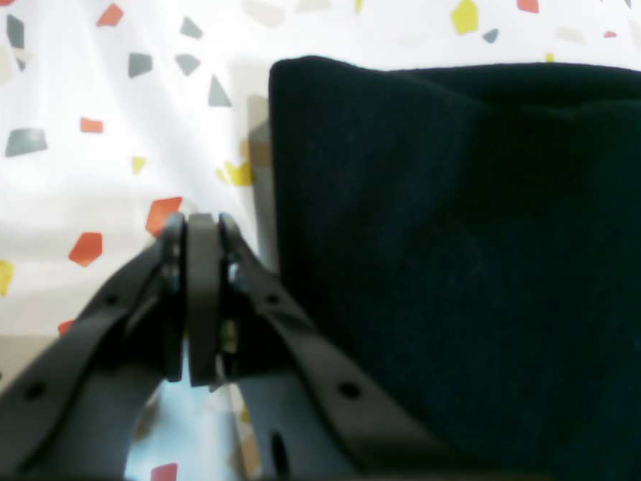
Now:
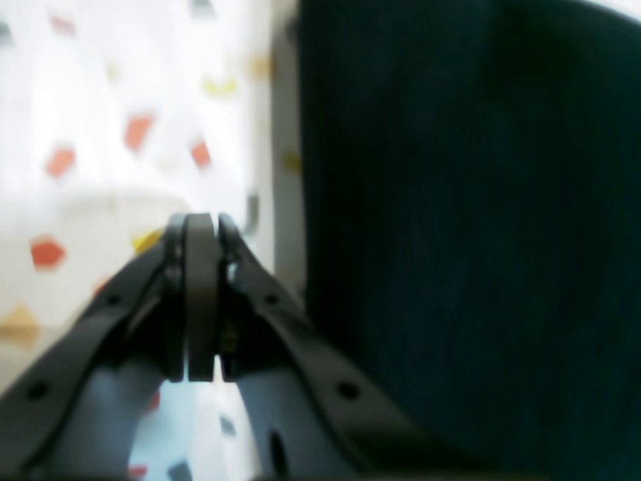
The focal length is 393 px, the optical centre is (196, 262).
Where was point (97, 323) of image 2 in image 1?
on the gripper
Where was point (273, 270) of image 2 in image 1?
hidden
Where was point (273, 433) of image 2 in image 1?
on the gripper
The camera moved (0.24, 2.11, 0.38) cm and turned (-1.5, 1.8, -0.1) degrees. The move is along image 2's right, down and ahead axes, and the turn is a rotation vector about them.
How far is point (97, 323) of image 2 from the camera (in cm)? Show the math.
In image 1: it moves with the camera, so can't triangulate
Depth by eye ≈ 8.0 cm
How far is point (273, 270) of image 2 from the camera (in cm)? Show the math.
In image 1: hidden, so can't triangulate
Depth by eye ≈ 12.2 cm
